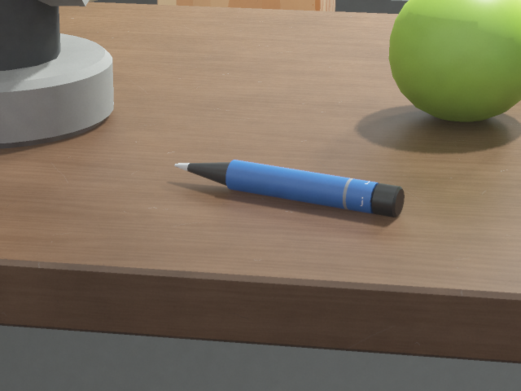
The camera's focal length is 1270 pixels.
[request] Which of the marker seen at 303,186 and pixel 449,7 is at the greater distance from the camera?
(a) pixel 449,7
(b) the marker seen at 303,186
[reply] a
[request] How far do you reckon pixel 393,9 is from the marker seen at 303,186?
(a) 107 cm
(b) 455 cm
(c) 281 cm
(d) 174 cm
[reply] b
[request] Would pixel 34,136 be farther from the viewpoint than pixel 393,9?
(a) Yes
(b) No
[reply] b
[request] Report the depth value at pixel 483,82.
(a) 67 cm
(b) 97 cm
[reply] a
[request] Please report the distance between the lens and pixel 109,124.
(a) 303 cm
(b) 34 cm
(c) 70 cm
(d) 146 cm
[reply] c
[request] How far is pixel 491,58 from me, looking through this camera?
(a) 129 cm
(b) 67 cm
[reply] b
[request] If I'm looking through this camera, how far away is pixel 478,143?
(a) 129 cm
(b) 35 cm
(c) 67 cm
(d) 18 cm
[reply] c
